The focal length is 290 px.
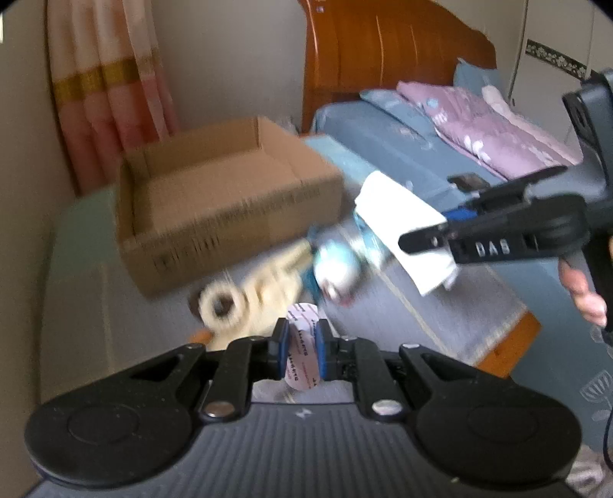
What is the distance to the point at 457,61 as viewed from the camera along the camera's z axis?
4.112ft

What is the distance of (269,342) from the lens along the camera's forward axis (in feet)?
0.351

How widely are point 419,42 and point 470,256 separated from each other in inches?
61.14

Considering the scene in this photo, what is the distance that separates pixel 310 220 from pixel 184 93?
97.4 centimetres

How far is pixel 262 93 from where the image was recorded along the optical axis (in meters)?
1.108

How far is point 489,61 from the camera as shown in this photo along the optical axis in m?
1.409

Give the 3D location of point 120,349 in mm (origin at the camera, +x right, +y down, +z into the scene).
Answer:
(-181, 91, 230)

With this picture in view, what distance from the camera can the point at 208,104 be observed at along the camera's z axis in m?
1.016

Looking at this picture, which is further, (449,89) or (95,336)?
(449,89)

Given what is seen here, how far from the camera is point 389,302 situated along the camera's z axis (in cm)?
28.8

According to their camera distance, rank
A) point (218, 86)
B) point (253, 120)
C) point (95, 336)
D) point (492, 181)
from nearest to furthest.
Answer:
point (95, 336) < point (253, 120) < point (492, 181) < point (218, 86)

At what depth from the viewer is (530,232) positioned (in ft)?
0.406

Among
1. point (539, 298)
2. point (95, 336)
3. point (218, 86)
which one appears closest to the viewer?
point (95, 336)

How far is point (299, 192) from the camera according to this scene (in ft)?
0.959

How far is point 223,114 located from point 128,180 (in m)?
0.882

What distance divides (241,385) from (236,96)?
49.39 inches

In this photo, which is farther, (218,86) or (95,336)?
(218,86)

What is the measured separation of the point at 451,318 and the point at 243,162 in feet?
1.286

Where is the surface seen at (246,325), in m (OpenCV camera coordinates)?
(-0.051, 0.061, 0.248)

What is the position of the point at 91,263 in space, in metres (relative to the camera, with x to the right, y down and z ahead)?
(-0.279, 0.008, 0.301)

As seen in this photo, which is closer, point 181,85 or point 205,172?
point 205,172

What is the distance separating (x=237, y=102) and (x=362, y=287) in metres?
1.103

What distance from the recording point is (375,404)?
6.1 centimetres
